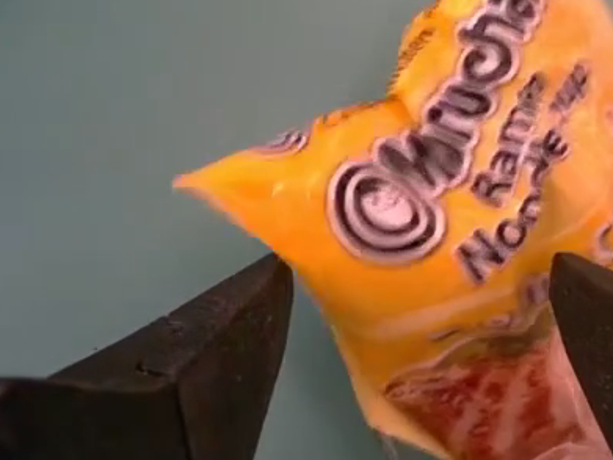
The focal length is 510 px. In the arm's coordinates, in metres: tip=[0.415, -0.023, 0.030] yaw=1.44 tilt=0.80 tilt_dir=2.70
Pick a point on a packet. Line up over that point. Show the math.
Packet: pixel (500, 197)
Spot straight below the gripper: (424, 274)
Offset right in the image ~ 0.007 m
Offset up in the image ~ 0.010 m
Image right, in the arm's axes = (cos(yaw), sin(yaw)) = (cos(1.44), sin(1.44)) = (0.130, 0.991)
Image up, in the arm's axes = (-sin(yaw), cos(yaw)) = (-0.991, 0.130)
Move = offset right * image right + offset up * image up = 0.007 * (0.130, 0.991) + 0.010 * (-0.991, 0.130) = (-0.009, 0.008) m
Target = tip + move = (0.415, -0.023) + (-0.009, 0.008) = (0.406, -0.015) m
Length of the move = sqrt((-0.009)**2 + 0.008**2) = 0.012 m
Already lined up (within 0.02 m)? 0.012 < 0.02, so yes
